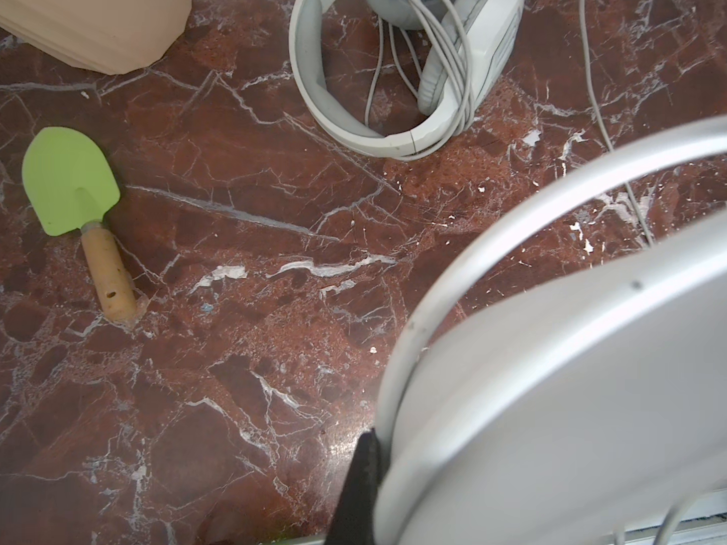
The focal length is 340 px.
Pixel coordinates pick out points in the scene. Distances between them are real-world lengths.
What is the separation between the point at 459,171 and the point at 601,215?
0.524 feet

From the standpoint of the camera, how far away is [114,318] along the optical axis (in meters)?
0.305

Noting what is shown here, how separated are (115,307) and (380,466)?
30.8cm

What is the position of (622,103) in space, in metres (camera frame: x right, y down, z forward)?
(0.288, -0.175, 0.348)

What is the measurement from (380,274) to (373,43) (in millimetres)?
228

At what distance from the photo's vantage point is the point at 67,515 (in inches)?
12.92

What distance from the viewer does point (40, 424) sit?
0.332m

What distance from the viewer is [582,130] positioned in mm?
347

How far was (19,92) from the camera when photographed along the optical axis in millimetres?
349

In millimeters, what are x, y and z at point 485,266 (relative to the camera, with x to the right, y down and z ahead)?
(24, -1, 64)

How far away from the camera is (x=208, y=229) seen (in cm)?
34.1

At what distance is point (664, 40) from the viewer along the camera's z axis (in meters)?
0.352

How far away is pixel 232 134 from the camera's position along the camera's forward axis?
0.346 m

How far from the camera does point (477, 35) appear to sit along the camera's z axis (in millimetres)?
250

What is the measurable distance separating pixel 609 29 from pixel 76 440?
0.668m

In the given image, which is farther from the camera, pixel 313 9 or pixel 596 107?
pixel 596 107

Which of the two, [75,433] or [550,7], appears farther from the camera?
[550,7]

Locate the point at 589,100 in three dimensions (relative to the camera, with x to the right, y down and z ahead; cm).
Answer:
(24.9, -17.7, 34.8)

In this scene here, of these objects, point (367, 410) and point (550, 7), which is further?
point (550, 7)

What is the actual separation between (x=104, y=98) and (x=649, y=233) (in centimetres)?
57.6

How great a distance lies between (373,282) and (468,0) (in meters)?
0.236

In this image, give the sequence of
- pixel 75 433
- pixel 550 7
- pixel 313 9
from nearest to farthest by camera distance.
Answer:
pixel 313 9 → pixel 75 433 → pixel 550 7

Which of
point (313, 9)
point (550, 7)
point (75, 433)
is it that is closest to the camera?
point (313, 9)
